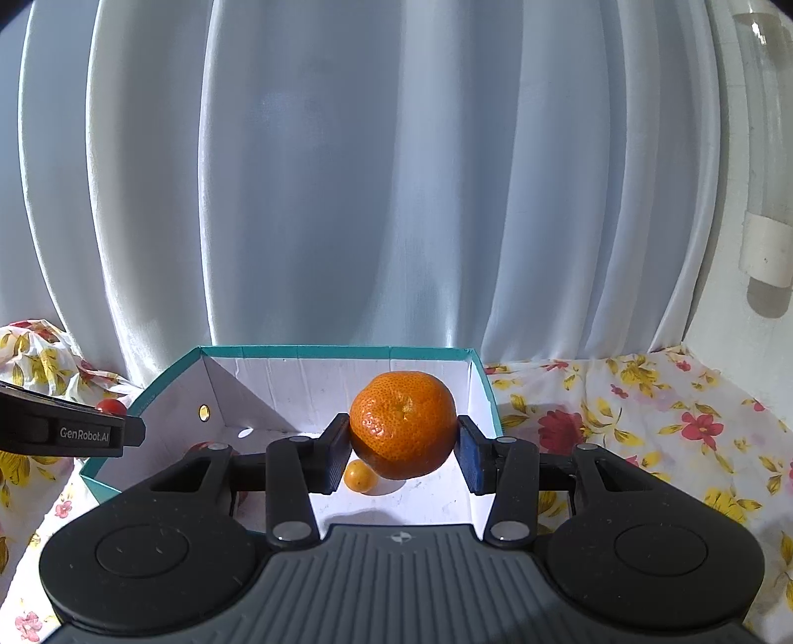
how wide the small orange fruit at pixel <403, 416> is? Use centimetres.
Answer:
3.7 cm
Camera distance of the small orange fruit at pixel <403, 416>? Use centimetres.
Answer:
12.1 cm
